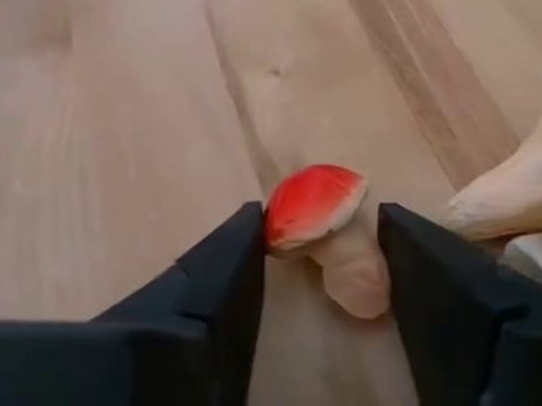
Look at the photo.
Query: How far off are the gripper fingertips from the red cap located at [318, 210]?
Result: approximately 10 mm
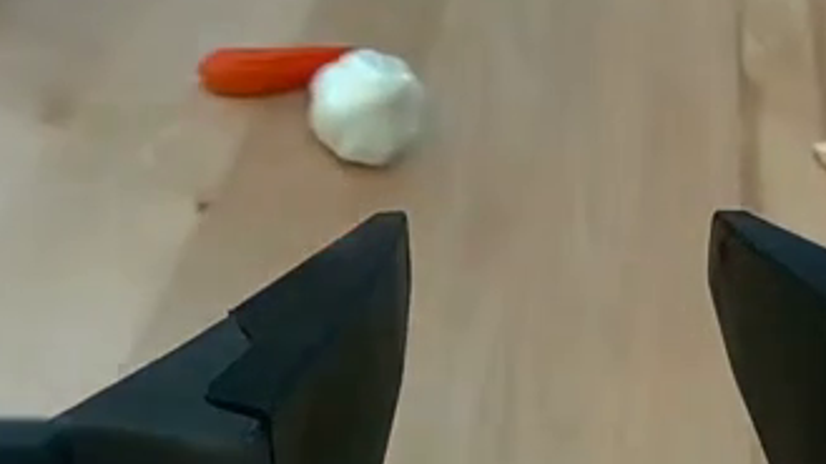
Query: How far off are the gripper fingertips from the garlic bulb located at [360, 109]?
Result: approximately 153 mm
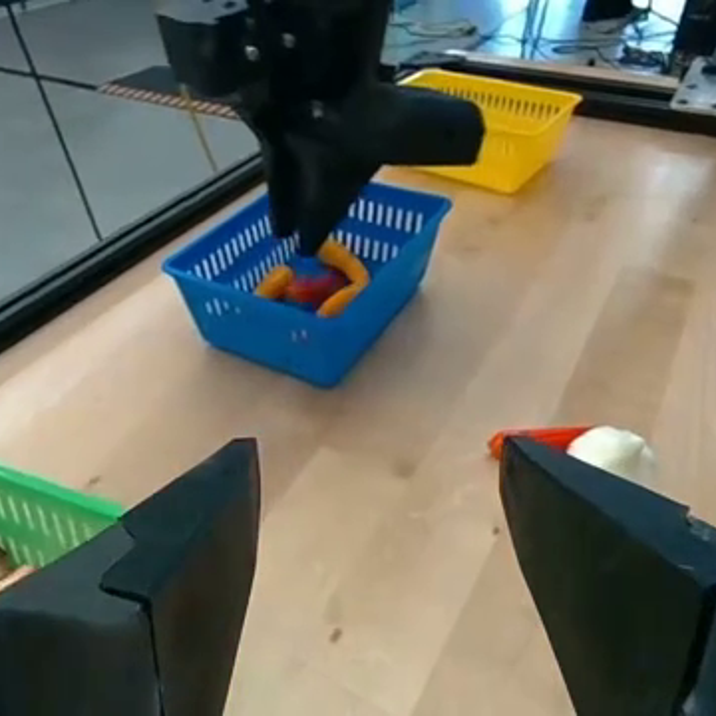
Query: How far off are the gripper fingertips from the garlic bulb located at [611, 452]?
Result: approximately 207 mm
